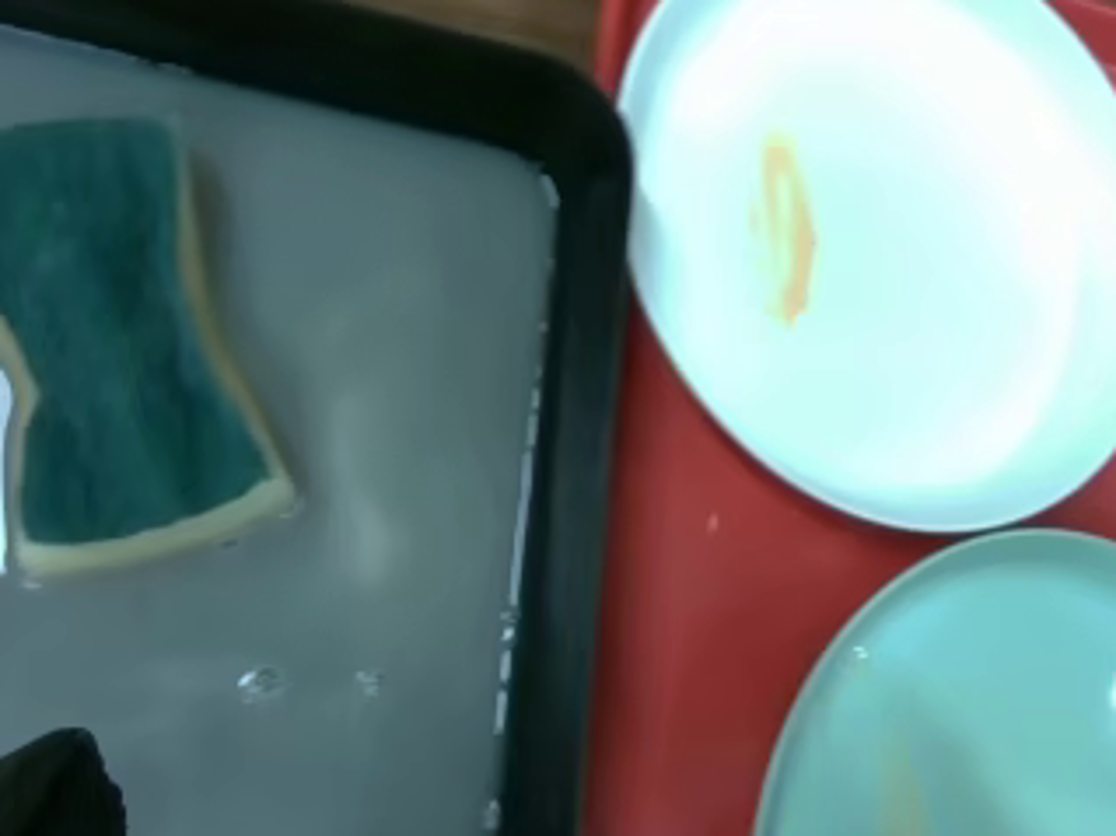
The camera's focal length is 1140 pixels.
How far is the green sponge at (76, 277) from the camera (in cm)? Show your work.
Physical size: about 9.2 cm
Opposite edges: (29, 128), (163, 551)
Apparent size = sqrt((163 - 29)^2 + (551 - 128)^2) = 444 px
Distance from the camera = focal length * physical size / apparent size = 1140 * 9.2 / 444 = 23.6 cm
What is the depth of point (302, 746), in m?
0.255
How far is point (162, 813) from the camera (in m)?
0.243
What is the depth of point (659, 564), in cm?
29.7
